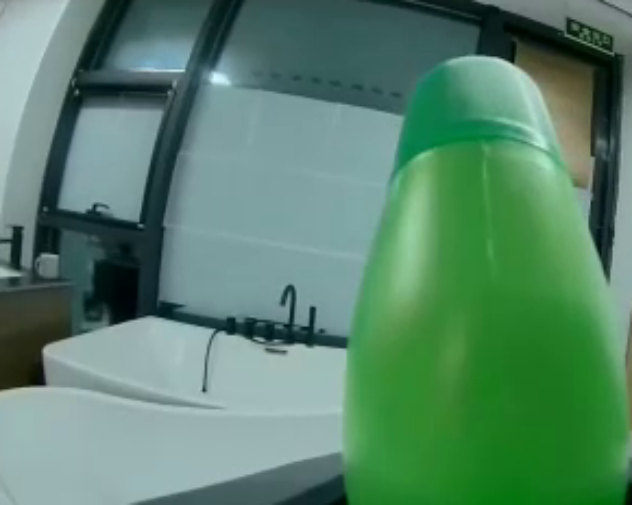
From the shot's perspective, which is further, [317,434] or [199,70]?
[199,70]

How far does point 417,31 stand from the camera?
161.3 cm

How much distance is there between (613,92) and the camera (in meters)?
1.287

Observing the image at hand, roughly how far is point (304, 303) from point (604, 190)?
5.804 feet

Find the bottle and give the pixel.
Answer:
(489, 340)

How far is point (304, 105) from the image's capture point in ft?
5.638

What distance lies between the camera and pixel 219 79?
182.8 cm

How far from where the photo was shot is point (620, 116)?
4.152 ft

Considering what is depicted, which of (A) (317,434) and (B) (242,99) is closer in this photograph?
(A) (317,434)

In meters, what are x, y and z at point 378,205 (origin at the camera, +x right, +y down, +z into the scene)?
(0.295, -0.234, 1.627)

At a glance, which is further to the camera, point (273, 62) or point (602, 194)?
point (273, 62)

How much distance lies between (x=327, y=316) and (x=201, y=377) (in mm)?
651

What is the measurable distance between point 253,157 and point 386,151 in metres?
0.675

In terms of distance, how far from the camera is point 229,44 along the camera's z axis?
1832mm

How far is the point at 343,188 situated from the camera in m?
1.663

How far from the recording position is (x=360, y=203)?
164.5 cm

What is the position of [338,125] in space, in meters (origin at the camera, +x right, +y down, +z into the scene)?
(0.088, -0.647, 1.677)

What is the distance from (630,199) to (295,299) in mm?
1819
